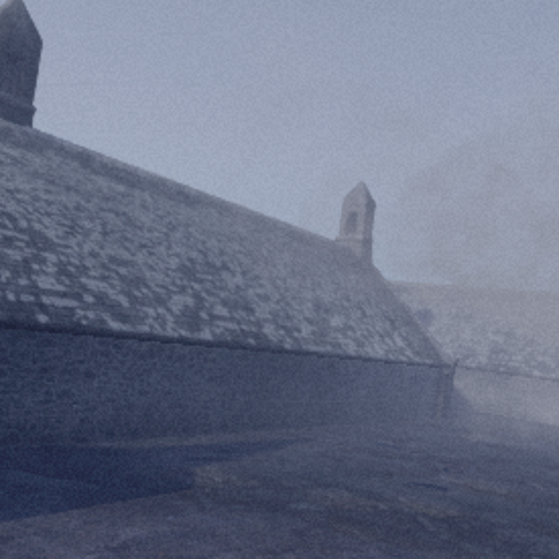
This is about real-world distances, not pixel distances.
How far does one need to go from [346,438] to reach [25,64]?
16753mm

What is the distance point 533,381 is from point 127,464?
109ft

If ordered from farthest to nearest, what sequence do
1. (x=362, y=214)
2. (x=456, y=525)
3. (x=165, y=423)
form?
(x=362, y=214) → (x=165, y=423) → (x=456, y=525)

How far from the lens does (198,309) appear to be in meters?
20.7

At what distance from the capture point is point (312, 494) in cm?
1400

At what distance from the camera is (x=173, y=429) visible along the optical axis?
62.4ft

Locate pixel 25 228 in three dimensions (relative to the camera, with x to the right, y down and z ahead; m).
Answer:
(-6.78, -1.32, 17.65)

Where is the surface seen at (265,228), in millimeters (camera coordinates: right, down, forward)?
(-644, -2367, 31346)

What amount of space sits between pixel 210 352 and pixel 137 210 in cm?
648

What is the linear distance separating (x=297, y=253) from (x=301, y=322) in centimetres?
669

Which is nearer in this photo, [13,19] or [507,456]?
[13,19]

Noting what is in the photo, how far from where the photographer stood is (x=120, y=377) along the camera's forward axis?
17.3m

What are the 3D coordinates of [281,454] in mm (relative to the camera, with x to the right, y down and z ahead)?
(78, 5008, 18352)

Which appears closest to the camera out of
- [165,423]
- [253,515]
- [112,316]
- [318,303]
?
[253,515]

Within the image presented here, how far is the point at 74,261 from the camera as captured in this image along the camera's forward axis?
1806cm

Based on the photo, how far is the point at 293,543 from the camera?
34.5 feet

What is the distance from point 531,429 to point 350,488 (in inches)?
926

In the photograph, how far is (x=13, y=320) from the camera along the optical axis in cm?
1459

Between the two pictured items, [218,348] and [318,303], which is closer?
[218,348]

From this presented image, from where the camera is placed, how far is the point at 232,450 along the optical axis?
59.2 ft

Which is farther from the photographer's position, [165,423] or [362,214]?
[362,214]

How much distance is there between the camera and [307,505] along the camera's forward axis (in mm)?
13103

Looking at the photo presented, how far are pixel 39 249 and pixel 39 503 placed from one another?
8.11 metres
